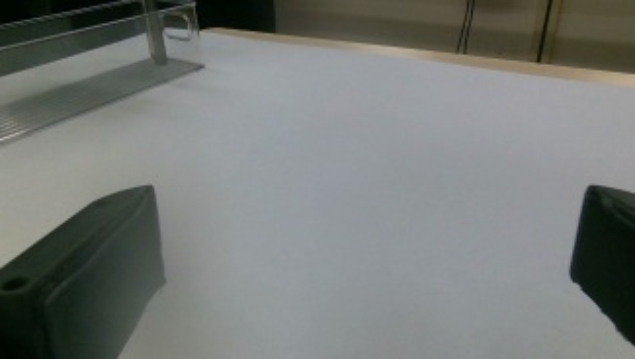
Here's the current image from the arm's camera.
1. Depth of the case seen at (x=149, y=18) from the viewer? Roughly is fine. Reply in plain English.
17 in.
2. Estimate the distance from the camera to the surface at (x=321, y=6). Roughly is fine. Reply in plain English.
That's 67 in.
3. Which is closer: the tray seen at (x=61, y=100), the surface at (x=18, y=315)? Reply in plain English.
Should be the surface at (x=18, y=315).
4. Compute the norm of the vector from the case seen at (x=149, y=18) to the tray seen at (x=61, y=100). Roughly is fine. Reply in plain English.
Close to 5 in.
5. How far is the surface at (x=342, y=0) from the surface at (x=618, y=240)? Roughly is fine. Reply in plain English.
68 in
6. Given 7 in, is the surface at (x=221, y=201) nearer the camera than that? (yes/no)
no
